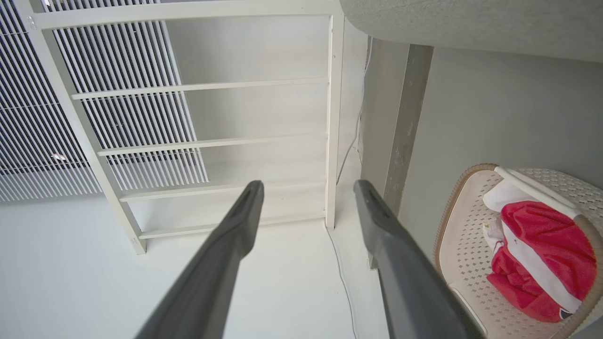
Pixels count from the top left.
From the look of it, point (x=535, y=276) is 319 mm from the camera.
Comparing how far the basket at (x=522, y=254) and point (x=223, y=98) are from the camera, the nearer is the basket at (x=522, y=254).
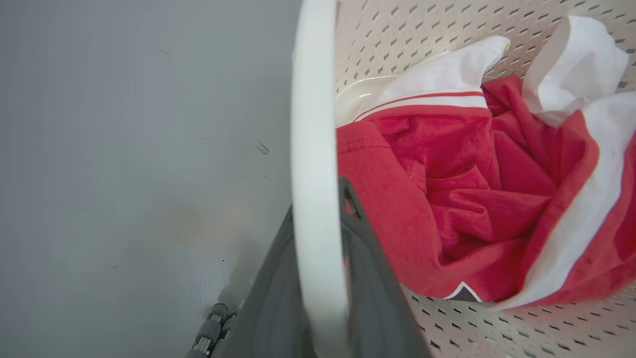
From the look of it, point (x=152, y=113) is 332 mm from the camera.
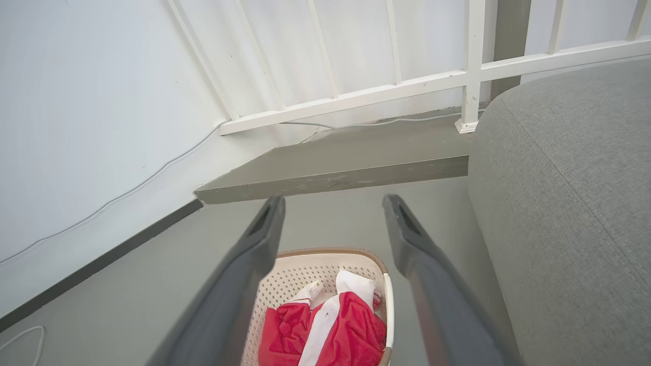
From the look of it, the basket at (x=315, y=266) is 503 mm from the camera.
